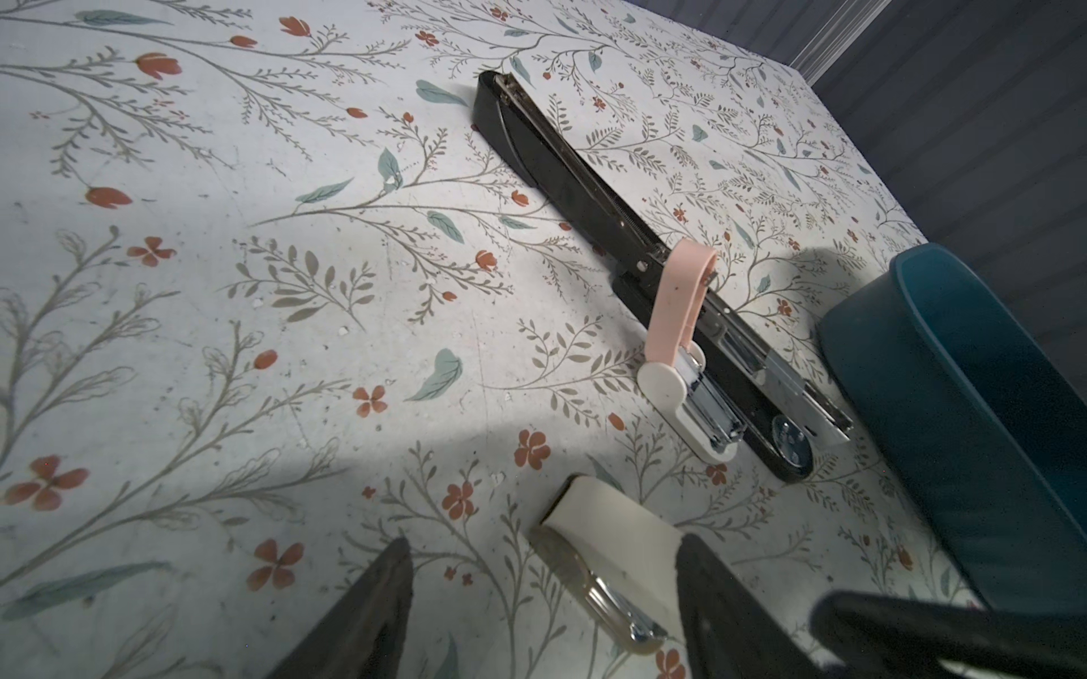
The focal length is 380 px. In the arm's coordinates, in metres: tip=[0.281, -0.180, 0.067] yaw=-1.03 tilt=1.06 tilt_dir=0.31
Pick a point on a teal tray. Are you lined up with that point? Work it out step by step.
Teal tray: at (940, 382)
Going straight down, the gripper lands at: (482, 569)
Offset right in the image ≈ 0.255 m
Offset up in the image ≈ 0.087 m
Image right, in the arm's axes = (cos(yaw), sin(yaw)) = (cos(-1.03), sin(-1.03)) = (0.515, -0.857)
Image up, in the arm's axes = (-sin(yaw), cos(yaw)) = (0.857, 0.515)
Move = offset right × image right + offset up × image up = 0.255 × (0.515, -0.857) + 0.087 × (0.857, 0.515) = (0.206, -0.174) m
Goal = tip + move = (0.281, -0.180) + (0.206, -0.174) = (0.487, -0.354) m
Length of the move = √(0.206² + (-0.174)²) = 0.270 m
Lined up (within 0.02 m)? 0.270 ≥ 0.02, so no
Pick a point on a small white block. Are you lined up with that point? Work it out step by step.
Small white block: at (611, 541)
Going straight down, the gripper lands at: (482, 569)
Offset right in the image ≈ 0.034 m
Offset up in the image ≈ 0.005 m
Image right, in the arm's axes = (cos(yaw), sin(yaw)) = (cos(-1.03), sin(-1.03)) = (0.515, -0.857)
Image up, in the arm's axes = (-sin(yaw), cos(yaw)) = (0.857, 0.515)
Move = offset right × image right + offset up × image up = 0.034 × (0.515, -0.857) + 0.005 × (0.857, 0.515) = (0.022, -0.027) m
Goal = tip + move = (0.281, -0.180) + (0.022, -0.027) = (0.303, -0.207) m
Length of the move = √(0.022² + (-0.027)²) = 0.035 m
Lined up (within 0.02 m)? 0.035 ≥ 0.02, so no
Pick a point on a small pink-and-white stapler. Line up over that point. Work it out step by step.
Small pink-and-white stapler: at (682, 329)
Going straight down, the gripper lands at: (482, 569)
Offset right in the image ≈ 0.074 m
Offset up in the image ≈ 0.086 m
Image right, in the arm's axes = (cos(yaw), sin(yaw)) = (cos(-1.03), sin(-1.03)) = (0.515, -0.857)
Image up, in the arm's axes = (-sin(yaw), cos(yaw)) = (0.857, 0.515)
Move = offset right × image right + offset up × image up = 0.074 × (0.515, -0.857) + 0.086 × (0.857, 0.515) = (0.112, -0.019) m
Goal = tip + move = (0.281, -0.180) + (0.112, -0.019) = (0.393, -0.199) m
Length of the move = √(0.112² + (-0.019)²) = 0.114 m
Lined up to begin with (within 0.02 m)? 0.114 ≥ 0.02, so no
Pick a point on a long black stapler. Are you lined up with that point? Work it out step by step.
Long black stapler: at (588, 193)
Going straight down, the gripper lands at: (482, 569)
Offset right in the image ≈ 0.042 m
Offset up in the image ≈ 0.174 m
Image right, in the arm's axes = (cos(yaw), sin(yaw)) = (cos(-1.03), sin(-1.03)) = (0.515, -0.857)
Image up, in the arm's axes = (-sin(yaw), cos(yaw)) = (0.857, 0.515)
Move = offset right × image right + offset up × image up = 0.042 × (0.515, -0.857) + 0.174 × (0.857, 0.515) = (0.171, 0.054) m
Goal = tip + move = (0.281, -0.180) + (0.171, 0.054) = (0.452, -0.126) m
Length of the move = √(0.171² + 0.054²) = 0.179 m
Lined up (within 0.02 m)? 0.179 ≥ 0.02, so no
